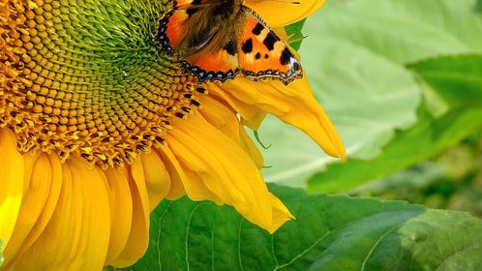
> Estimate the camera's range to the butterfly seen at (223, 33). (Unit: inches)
18.1 in
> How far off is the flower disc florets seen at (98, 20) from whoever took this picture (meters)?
0.467 m
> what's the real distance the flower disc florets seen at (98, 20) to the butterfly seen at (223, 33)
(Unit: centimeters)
4.4 cm
